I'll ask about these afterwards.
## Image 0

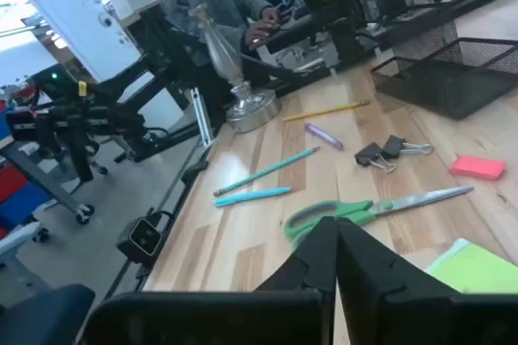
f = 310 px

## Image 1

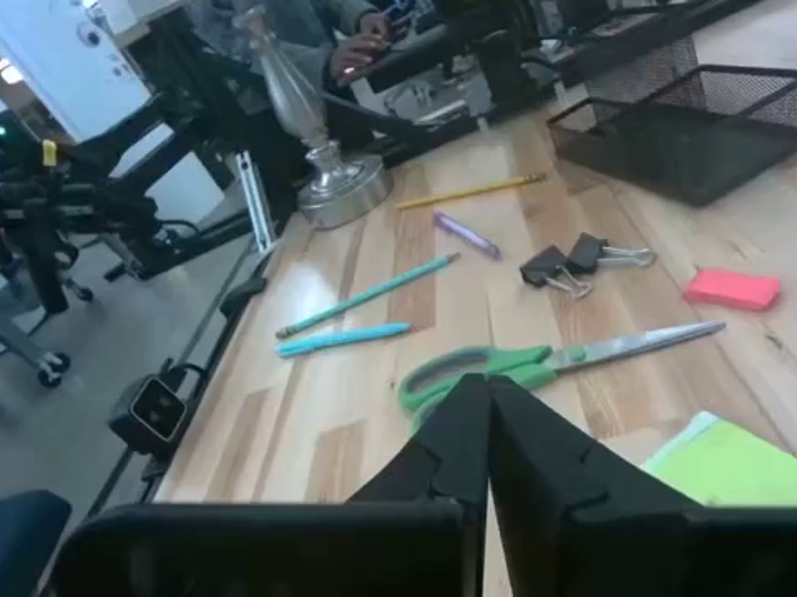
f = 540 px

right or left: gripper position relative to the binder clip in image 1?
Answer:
left
